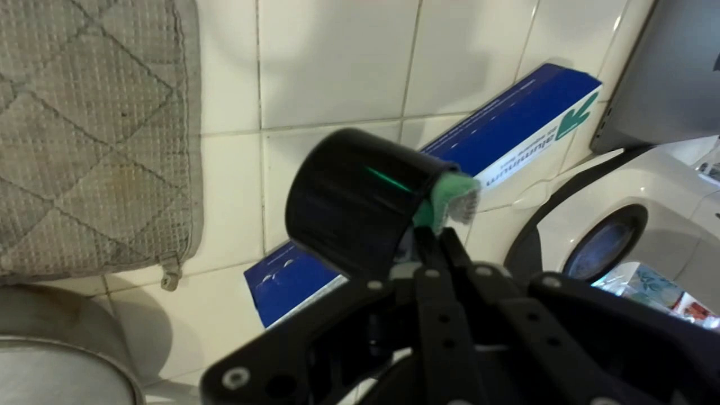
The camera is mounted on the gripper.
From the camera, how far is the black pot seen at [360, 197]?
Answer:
~17.0cm
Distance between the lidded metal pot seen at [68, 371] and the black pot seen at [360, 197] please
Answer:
~21.6cm
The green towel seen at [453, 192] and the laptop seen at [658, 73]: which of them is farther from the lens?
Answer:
The laptop
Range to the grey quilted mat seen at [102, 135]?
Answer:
~23.7cm
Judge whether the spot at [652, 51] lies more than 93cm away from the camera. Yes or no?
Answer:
No
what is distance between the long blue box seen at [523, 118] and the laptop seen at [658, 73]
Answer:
~22.8cm
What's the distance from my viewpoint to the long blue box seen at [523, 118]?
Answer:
~33.8cm
